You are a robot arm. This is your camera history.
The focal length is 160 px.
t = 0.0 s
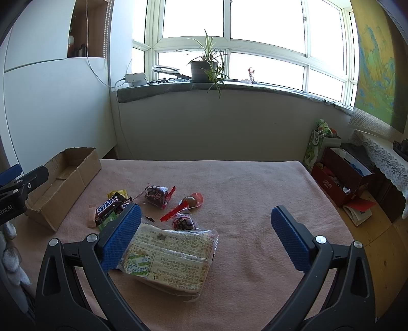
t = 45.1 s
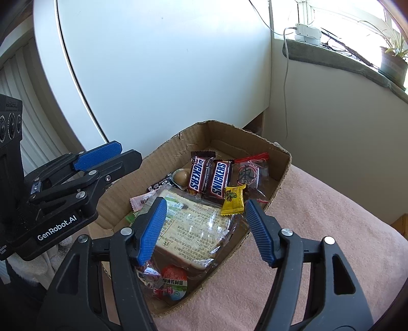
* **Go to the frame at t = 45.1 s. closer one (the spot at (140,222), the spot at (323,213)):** The spot at (140,222)
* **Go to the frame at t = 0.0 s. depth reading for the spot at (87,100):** 0.524 meters
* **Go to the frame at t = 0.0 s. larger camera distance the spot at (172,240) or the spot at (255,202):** The spot at (255,202)
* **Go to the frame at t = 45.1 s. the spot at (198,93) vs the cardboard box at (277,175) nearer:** The cardboard box at (277,175)
